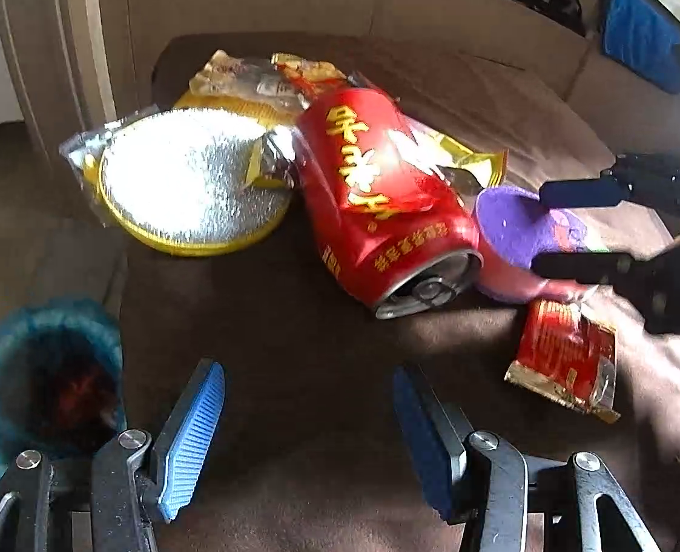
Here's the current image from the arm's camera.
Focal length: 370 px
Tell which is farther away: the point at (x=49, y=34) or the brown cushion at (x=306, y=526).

point at (x=49, y=34)

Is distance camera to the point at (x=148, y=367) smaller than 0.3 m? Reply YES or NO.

YES

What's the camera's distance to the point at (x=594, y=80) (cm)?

57.3

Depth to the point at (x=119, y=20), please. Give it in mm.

473

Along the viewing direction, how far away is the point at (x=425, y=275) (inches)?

5.9

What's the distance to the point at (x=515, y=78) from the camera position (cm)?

42.8

